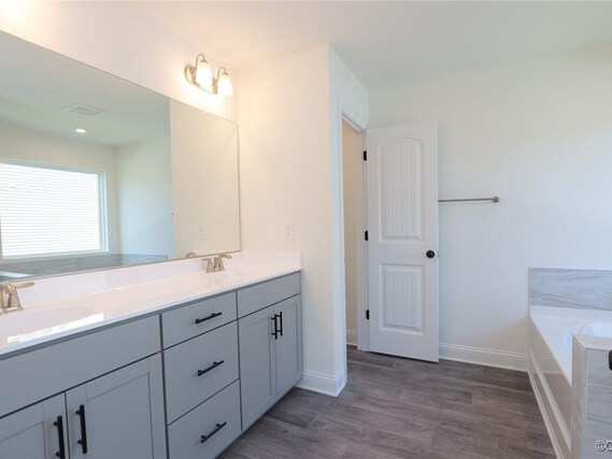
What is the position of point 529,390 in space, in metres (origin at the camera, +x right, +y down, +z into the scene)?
(1.53, 1.11, 2.05)

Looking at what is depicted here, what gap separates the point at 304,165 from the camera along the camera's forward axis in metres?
2.12

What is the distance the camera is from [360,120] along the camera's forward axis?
2.61m

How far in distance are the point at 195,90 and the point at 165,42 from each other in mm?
298

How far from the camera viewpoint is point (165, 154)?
6.22 feet

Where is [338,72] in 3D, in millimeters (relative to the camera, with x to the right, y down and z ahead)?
(233, -1116, 2190)

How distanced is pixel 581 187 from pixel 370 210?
4.98 feet

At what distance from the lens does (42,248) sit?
4.54ft

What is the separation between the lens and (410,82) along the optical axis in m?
2.62

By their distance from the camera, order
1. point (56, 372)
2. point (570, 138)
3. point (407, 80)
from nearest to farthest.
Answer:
point (56, 372)
point (570, 138)
point (407, 80)

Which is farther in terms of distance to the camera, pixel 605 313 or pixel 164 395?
pixel 605 313

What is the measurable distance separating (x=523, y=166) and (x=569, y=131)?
14.1 inches

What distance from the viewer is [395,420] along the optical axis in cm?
181

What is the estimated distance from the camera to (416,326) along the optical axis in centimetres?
256

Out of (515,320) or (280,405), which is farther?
(515,320)

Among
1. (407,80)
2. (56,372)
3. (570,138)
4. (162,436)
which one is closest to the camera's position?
(56,372)

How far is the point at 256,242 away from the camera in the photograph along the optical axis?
2.34 meters

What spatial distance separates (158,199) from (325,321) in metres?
1.31

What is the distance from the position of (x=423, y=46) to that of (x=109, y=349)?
242 centimetres

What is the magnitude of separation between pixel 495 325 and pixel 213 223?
7.61ft

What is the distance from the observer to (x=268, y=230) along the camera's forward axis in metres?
2.28

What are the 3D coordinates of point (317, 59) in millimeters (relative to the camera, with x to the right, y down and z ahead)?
(82, -1128, 2051)

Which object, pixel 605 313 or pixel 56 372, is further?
pixel 605 313
